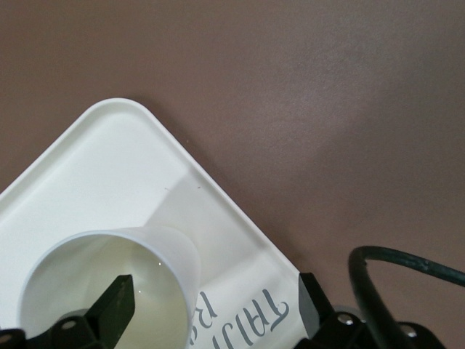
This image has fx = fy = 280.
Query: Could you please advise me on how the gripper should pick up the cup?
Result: Grip it gently by its rim or side and keep it upright, so that it isn't squashed or tipped over.
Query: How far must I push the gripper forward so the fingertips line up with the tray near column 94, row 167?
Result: 5.3 cm from the fingertips.
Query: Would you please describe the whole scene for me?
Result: A pale, round cup sits on a white tray with rounded corners and dark lettering, which rests on a plain brown surface. Black gripper parts reach in from the bottom edge, and a black cable curves in at the lower right.
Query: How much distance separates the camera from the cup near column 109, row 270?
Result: About 18.5 cm.
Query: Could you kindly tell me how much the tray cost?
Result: Sorry, the photo can't tell me that.
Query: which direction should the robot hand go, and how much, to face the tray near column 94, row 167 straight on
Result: 9.3 cm to the left and 6.0 cm up.
